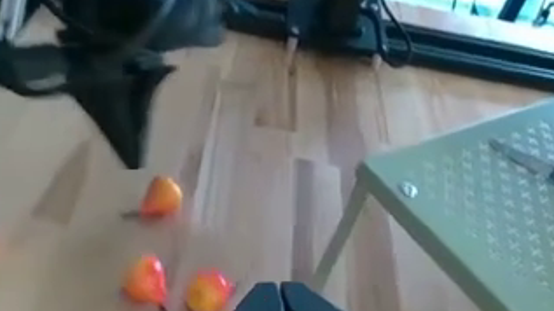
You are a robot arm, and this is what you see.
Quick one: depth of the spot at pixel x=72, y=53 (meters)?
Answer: 0.346
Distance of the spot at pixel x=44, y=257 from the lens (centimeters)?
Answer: 40.9
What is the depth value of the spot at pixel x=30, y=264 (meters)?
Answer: 0.402
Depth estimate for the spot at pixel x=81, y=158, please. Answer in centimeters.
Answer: 49.7
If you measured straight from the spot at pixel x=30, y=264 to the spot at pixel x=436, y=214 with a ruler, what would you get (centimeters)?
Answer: 28.8
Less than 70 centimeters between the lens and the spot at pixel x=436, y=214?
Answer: Yes
